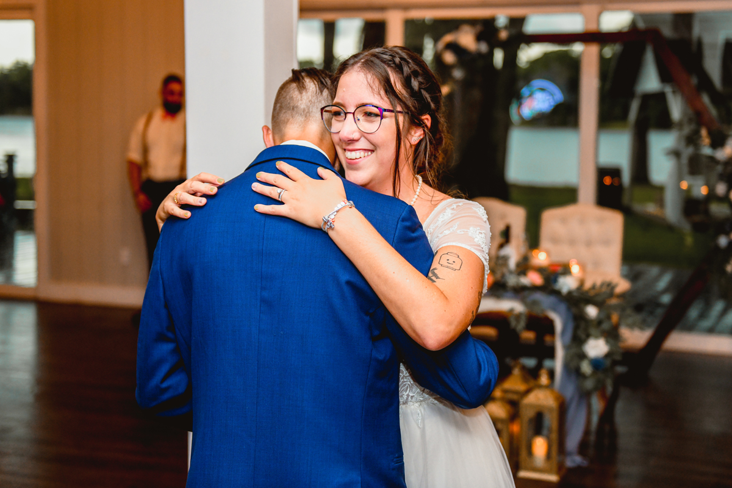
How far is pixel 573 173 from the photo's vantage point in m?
6.12

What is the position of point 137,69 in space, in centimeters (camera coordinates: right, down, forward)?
(-234, -179, 666)

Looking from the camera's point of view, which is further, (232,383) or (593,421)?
(593,421)

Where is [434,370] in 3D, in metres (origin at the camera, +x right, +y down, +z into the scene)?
(0.14, 0.25, 1.29)

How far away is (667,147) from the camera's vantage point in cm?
586

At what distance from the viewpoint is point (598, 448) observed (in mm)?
3633

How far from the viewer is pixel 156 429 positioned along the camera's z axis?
3775 millimetres

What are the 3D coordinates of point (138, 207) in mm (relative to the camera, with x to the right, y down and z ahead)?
(-2128, -345, 6062)

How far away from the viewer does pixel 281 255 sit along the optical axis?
1.12m

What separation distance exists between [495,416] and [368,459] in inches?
86.9

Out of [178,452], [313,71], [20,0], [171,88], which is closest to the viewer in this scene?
[313,71]

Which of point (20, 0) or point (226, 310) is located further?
point (20, 0)

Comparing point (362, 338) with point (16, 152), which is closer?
point (362, 338)

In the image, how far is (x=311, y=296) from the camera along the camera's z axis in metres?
1.12

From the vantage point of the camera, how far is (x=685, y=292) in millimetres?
5051

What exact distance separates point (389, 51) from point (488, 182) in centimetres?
509

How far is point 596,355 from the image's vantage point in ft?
11.2

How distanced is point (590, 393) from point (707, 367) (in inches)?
90.0

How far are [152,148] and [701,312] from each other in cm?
523

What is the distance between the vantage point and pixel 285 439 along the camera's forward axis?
1.14 meters

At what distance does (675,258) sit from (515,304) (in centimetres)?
312

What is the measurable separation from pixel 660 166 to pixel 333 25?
3.50 metres

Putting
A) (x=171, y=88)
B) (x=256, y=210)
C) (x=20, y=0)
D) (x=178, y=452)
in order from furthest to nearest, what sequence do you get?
(x=20, y=0), (x=171, y=88), (x=178, y=452), (x=256, y=210)
